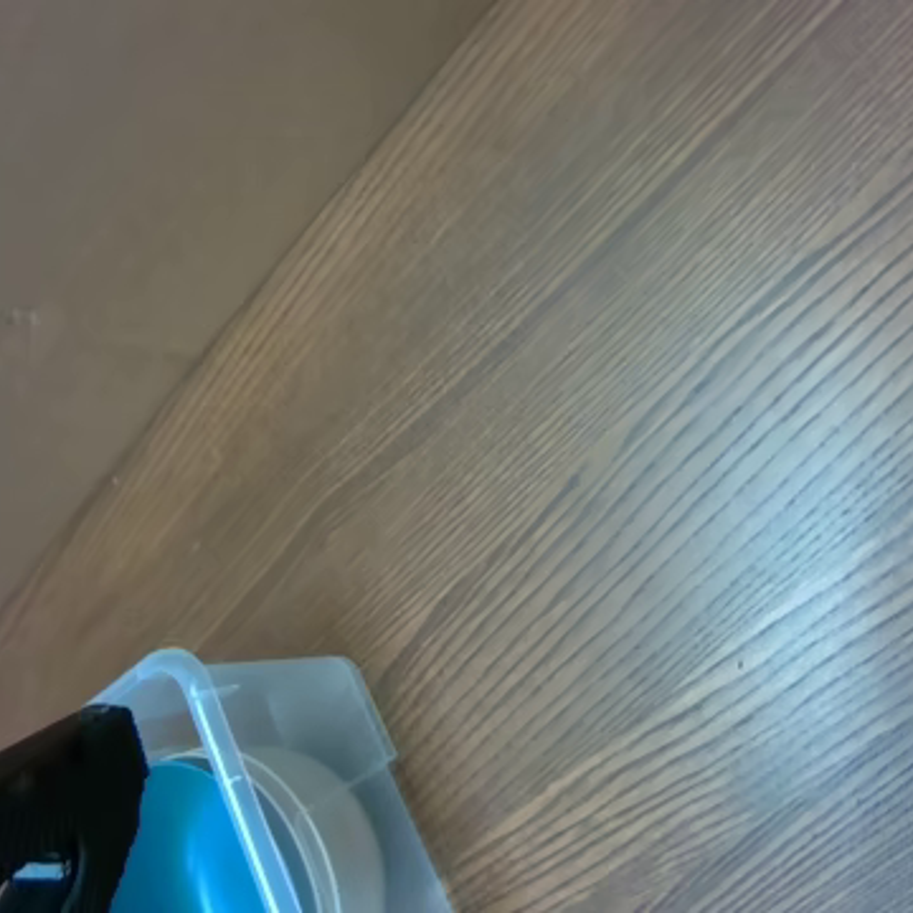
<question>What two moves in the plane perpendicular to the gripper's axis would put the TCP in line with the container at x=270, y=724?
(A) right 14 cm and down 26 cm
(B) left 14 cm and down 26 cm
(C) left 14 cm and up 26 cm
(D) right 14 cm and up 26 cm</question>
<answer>B</answer>
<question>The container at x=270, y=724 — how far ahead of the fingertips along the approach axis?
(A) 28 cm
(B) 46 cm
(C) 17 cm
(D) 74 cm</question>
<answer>A</answer>
